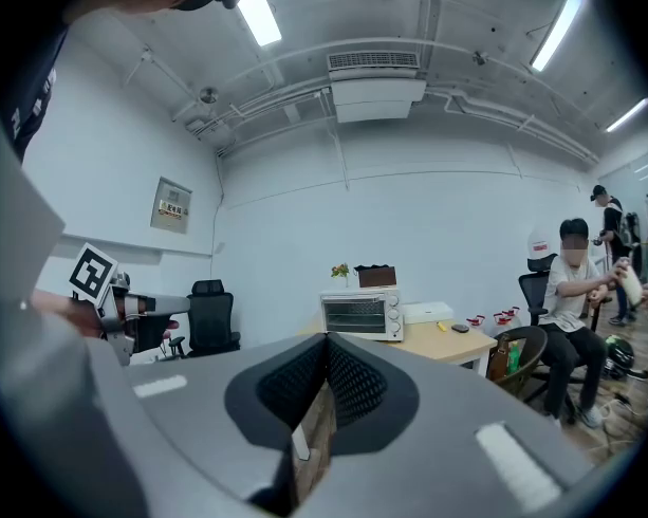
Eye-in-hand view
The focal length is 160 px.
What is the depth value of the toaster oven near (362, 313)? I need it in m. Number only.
0.77
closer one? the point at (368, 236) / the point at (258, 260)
point at (368, 236)
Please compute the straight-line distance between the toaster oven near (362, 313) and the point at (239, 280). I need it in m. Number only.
1.72
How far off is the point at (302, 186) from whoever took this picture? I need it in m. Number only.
1.82
